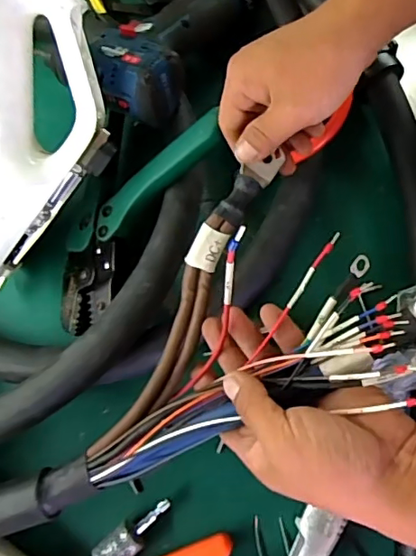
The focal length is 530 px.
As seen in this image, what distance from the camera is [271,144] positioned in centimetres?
34.5

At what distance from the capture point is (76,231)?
1.526 feet

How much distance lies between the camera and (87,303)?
17.51 inches

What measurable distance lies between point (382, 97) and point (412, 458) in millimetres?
288

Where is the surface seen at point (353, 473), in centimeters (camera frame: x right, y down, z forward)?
(7.6, 10.0, 28.1)

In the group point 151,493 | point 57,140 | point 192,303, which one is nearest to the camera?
point 192,303

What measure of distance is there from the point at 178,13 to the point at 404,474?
398 mm

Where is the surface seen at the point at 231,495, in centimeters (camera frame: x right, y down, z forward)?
(2.0, 16.3, 42.2)

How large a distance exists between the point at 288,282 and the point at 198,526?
19.6 centimetres

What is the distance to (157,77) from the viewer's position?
16.07 inches

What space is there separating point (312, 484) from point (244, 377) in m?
0.072

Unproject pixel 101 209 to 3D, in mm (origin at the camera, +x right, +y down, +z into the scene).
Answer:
(-87, -58, 449)

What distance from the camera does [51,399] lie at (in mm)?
397

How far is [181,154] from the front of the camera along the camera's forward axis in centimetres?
40.8

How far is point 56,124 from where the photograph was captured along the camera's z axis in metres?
0.505

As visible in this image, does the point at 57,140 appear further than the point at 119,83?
Yes

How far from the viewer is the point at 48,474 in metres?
0.383

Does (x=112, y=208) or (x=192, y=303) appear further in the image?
(x=112, y=208)

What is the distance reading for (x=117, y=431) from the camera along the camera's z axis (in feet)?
1.236

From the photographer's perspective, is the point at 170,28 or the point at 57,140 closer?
the point at 170,28

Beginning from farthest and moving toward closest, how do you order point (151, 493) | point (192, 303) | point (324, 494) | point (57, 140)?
point (57, 140), point (151, 493), point (192, 303), point (324, 494)

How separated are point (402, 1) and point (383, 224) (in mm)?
207

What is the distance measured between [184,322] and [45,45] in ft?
0.916
